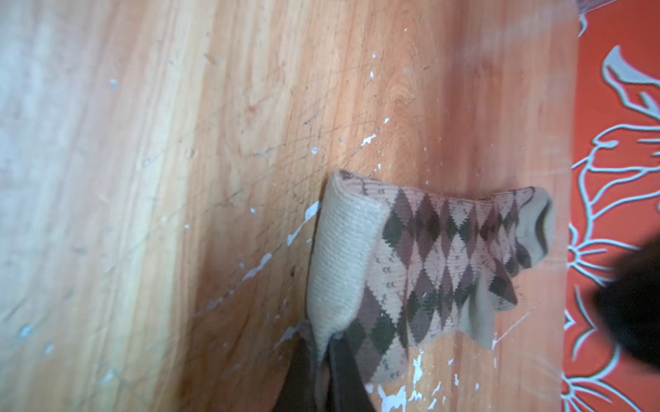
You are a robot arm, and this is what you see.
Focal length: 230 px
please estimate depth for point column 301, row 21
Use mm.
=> About 94 millimetres.
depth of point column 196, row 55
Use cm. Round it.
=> About 7 centimetres.
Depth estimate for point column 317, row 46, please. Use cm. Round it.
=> About 10 centimetres.
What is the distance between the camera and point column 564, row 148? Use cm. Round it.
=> About 43 centimetres.
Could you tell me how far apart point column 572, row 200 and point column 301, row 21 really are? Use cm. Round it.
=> About 64 centimetres.
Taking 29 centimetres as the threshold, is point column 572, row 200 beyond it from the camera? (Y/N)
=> Y.
